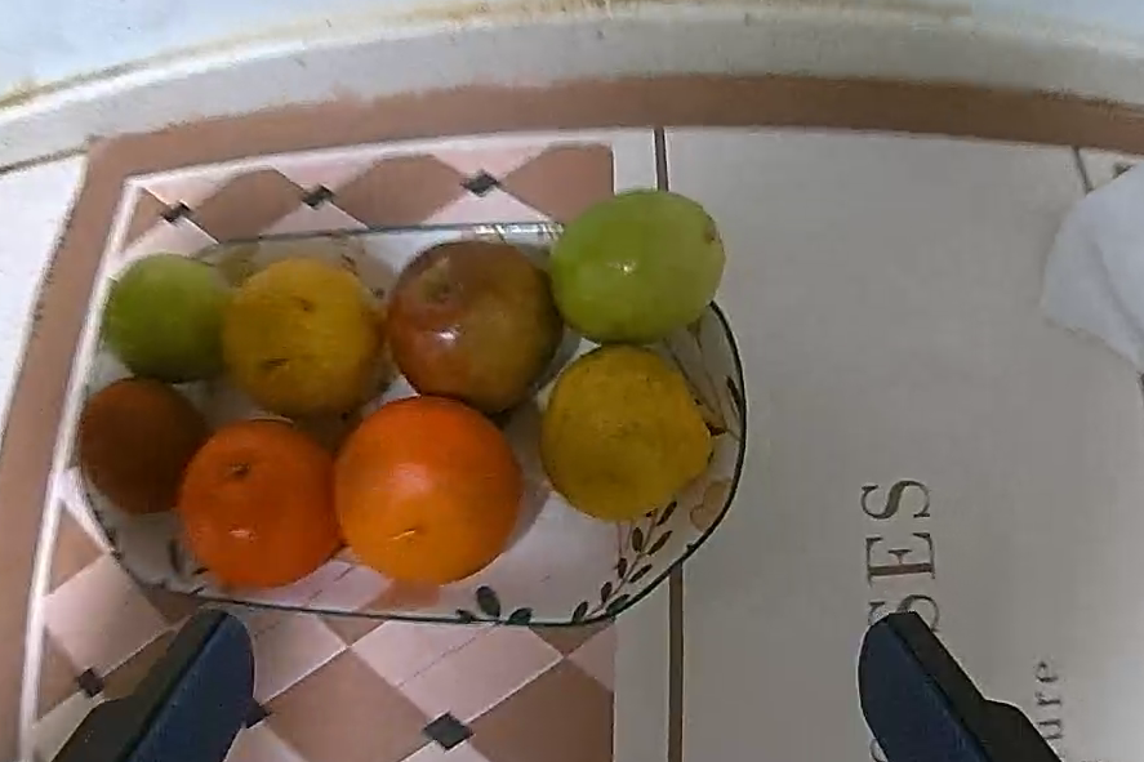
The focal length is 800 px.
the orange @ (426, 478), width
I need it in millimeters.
roughly 61 mm

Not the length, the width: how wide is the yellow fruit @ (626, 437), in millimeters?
roughly 54 mm

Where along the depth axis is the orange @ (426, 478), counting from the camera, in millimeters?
roughly 250 mm

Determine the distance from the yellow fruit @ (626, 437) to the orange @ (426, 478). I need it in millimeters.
roughly 65 mm

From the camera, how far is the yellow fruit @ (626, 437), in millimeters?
roughly 252 mm

